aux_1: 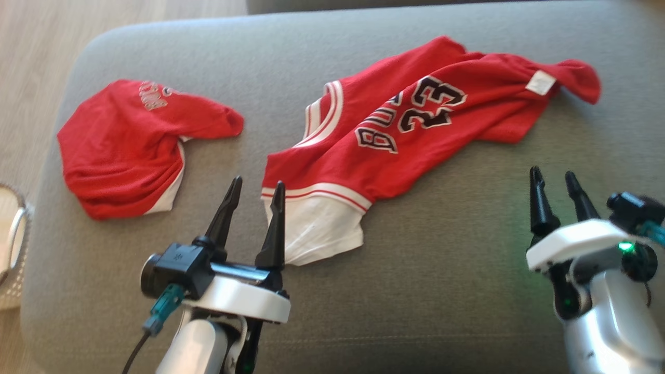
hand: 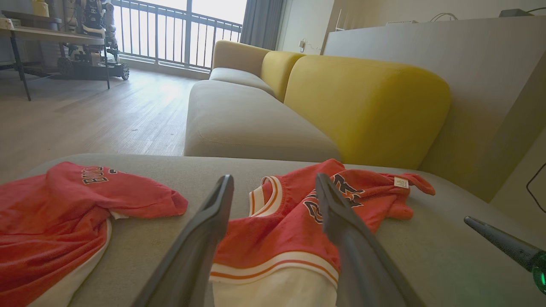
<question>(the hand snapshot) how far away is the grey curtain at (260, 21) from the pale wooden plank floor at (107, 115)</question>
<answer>That's roughly 241.3 centimetres.</answer>
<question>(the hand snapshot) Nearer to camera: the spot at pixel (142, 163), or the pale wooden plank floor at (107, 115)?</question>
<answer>The spot at pixel (142, 163) is nearer the lens.</answer>
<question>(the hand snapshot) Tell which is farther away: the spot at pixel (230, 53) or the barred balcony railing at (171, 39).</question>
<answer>That's the barred balcony railing at (171, 39).</answer>
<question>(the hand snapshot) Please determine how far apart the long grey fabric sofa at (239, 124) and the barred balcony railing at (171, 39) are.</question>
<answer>My estimate is 291.7 centimetres.</answer>
